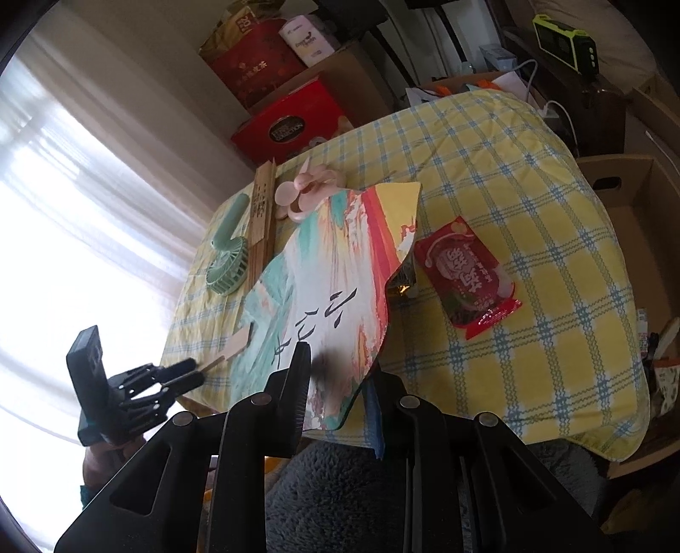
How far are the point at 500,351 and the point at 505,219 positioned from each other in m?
0.10

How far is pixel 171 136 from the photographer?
465mm

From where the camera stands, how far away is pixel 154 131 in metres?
0.43

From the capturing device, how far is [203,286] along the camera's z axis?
1.247 ft

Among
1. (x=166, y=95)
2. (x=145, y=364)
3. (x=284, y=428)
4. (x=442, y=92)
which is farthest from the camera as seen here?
(x=442, y=92)

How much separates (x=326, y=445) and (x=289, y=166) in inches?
16.04

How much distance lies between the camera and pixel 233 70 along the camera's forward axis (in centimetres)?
53.6

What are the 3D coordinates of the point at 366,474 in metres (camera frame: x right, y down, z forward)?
(0.021, 0.122, 0.132)

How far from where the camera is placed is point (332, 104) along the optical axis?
1.802 feet

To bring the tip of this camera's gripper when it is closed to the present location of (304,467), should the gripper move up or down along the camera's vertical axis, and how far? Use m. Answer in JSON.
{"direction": "down", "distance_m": 0.095}

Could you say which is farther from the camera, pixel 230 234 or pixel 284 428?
pixel 230 234

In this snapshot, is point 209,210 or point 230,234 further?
point 209,210

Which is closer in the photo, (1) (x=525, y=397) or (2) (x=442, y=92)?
(1) (x=525, y=397)

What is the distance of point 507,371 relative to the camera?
11.7 centimetres

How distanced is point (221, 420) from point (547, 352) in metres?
0.16

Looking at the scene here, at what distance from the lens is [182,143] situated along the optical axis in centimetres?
49.3

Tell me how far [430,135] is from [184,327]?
0.44 meters

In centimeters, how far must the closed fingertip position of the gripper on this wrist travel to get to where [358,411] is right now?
5.6

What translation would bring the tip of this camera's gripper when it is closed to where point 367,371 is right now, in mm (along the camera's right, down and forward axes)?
(12, -2, -33)

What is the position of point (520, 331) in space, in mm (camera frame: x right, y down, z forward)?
(109, 29, 123)

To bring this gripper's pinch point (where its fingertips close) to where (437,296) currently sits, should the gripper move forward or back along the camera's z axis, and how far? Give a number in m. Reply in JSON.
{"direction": "forward", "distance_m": 0.036}

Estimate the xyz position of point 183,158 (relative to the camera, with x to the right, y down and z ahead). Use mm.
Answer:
(-363, -296, 504)

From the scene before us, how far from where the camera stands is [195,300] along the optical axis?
37.8 centimetres

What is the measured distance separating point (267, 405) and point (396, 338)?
114 mm

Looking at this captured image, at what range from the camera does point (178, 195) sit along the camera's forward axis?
486 millimetres

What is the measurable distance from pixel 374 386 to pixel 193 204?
22.94 inches

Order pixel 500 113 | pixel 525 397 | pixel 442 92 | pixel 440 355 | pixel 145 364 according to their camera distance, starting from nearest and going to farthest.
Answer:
pixel 525 397, pixel 440 355, pixel 500 113, pixel 145 364, pixel 442 92
